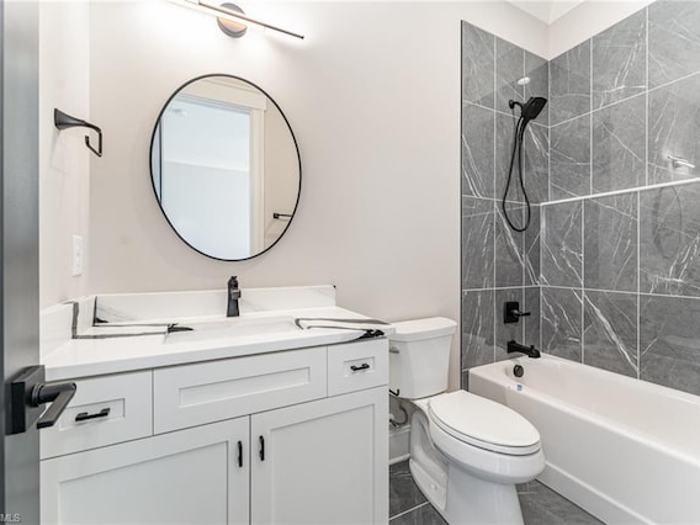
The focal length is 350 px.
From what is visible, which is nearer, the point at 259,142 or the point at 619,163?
the point at 259,142

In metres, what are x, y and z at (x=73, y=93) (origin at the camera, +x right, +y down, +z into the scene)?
(-0.88, -0.54, 1.14)

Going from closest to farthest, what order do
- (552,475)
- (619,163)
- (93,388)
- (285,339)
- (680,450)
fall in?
(93,388) < (285,339) < (680,450) < (552,475) < (619,163)

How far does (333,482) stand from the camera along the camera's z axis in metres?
1.14

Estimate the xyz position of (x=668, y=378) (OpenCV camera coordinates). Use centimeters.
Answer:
(166, 61, 175)

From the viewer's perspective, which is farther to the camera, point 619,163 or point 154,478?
point 619,163

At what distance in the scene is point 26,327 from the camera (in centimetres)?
51

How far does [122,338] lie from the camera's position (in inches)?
42.2

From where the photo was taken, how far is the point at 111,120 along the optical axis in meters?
1.31

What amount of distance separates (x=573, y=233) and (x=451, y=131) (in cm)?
105

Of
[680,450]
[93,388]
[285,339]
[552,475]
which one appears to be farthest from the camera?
[552,475]

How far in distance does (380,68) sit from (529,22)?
1.30 m

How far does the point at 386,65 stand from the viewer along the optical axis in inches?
71.9

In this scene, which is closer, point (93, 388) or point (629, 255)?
point (93, 388)

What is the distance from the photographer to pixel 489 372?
2.05 m

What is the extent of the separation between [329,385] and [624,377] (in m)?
1.81

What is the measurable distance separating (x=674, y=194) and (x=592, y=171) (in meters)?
0.47

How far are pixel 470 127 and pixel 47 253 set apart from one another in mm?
2065

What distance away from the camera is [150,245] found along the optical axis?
1.37 metres

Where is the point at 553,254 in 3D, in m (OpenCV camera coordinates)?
(1.39, -0.05, 2.32)

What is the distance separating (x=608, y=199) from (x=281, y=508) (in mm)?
2287

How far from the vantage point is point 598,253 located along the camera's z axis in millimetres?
2064

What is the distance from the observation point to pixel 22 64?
0.51m
